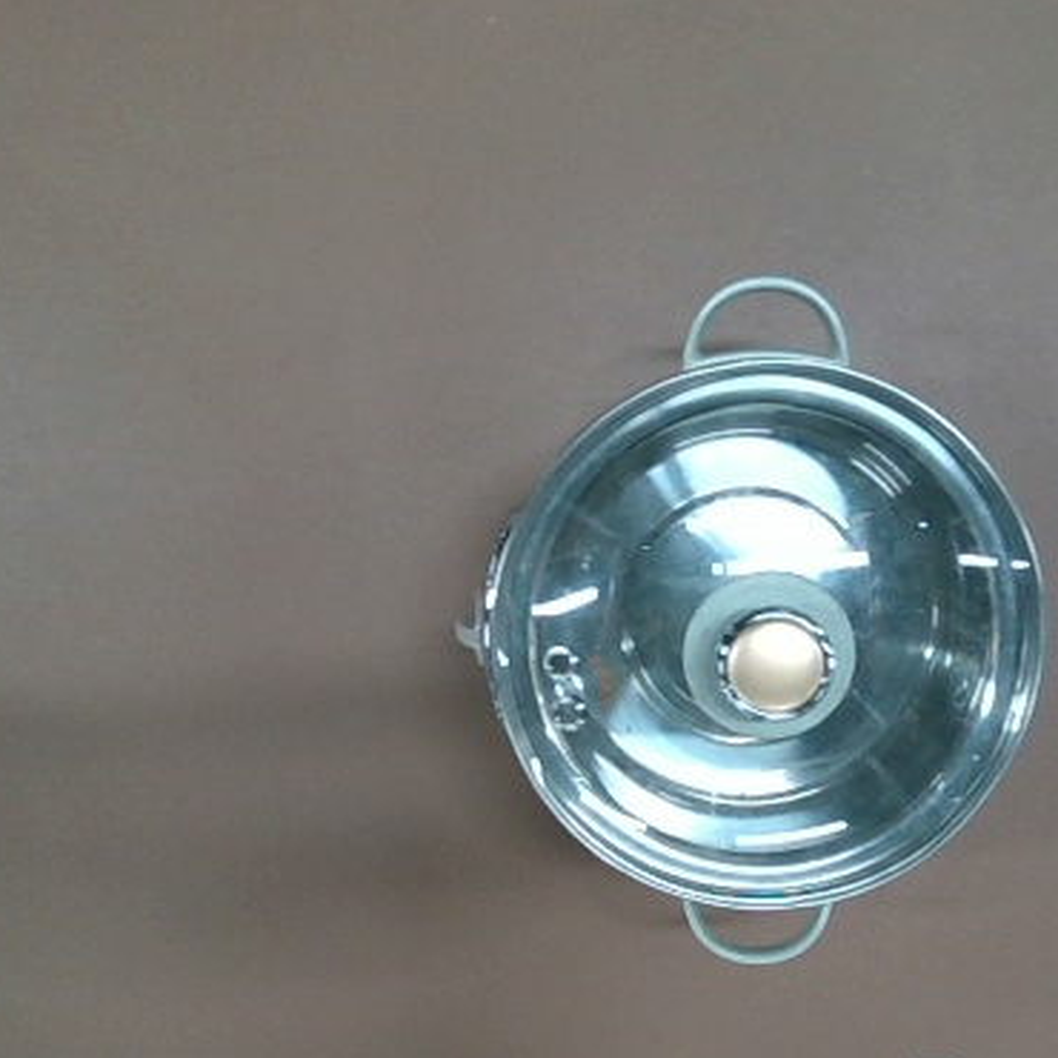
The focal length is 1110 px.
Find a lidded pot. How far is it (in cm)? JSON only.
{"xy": [764, 664], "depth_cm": 43.4}
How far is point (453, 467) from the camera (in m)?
0.597
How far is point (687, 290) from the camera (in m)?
0.578
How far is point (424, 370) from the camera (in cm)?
58.8
